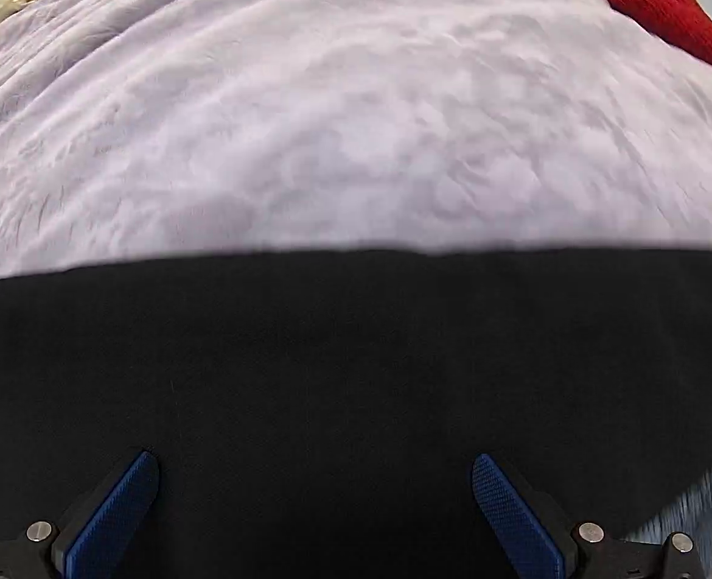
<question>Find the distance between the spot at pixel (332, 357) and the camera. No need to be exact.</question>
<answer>The spot at pixel (332, 357) is at a depth of 11 centimeters.</answer>
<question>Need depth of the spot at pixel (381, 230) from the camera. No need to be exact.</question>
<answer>The spot at pixel (381, 230) lies at roughly 13 centimeters from the camera.</answer>
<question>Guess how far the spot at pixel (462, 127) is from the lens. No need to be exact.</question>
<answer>The spot at pixel (462, 127) lies at roughly 15 centimeters from the camera.</answer>
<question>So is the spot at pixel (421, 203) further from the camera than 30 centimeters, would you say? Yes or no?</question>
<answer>no</answer>
